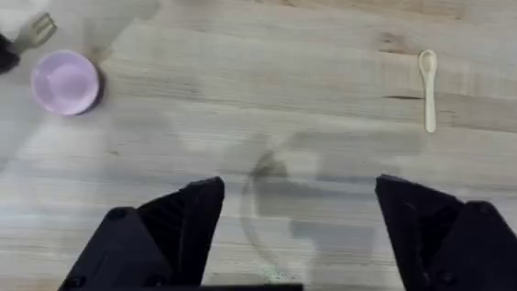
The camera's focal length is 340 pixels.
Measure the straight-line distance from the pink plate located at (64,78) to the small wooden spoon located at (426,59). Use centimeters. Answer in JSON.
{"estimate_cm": 46.6}
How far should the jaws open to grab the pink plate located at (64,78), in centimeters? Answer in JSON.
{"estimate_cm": 8.0}
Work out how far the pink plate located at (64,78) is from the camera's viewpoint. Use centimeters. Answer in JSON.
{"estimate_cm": 41.5}
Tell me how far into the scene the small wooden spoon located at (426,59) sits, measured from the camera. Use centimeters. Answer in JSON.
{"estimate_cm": 45.3}
